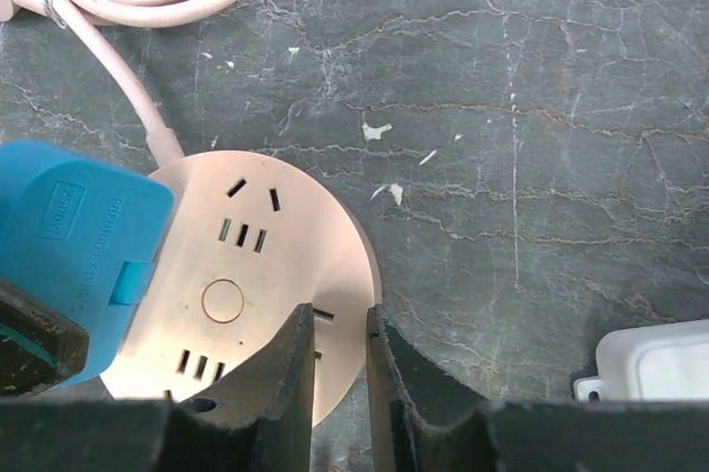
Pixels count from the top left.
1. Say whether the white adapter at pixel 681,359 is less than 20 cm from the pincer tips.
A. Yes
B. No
A.
